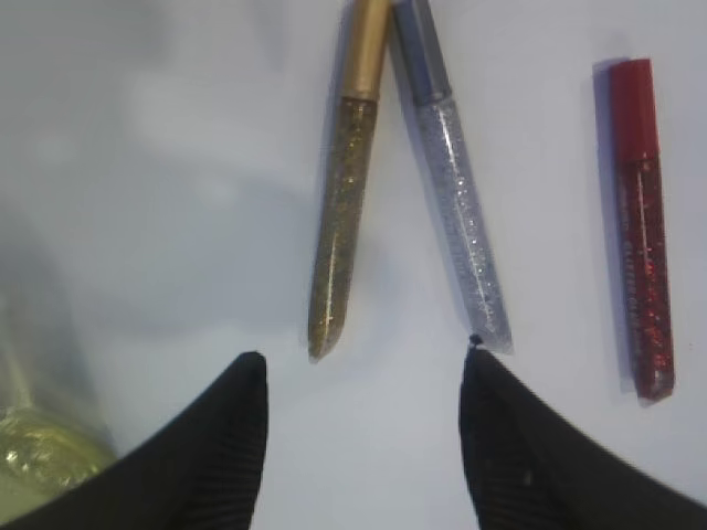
Question: So how far away from us is the point at (656, 85) in this picture?
Answer: Approximately 187 millimeters

Question: the camera and the point at (103, 25) more than 420 millimeters apart?
Answer: No

Question: distance from camera to the point at (252, 263)?
Answer: Approximately 207 millimeters

Question: Looking at this photo, what's the depth of the point at (429, 110)?
Answer: Approximately 181 millimeters

Question: Work out how far the point at (533, 20) is from the camera's viewpoint.
Answer: Approximately 182 millimeters

Question: depth from camera for the point at (656, 105)
Answer: Approximately 189 millimeters

Question: Calculate the distance from the point at (656, 85) to the point at (405, 76).
Answer: Approximately 85 millimeters

Question: What distance separates the point at (405, 76) from the camera?
Answer: Approximately 186 millimeters

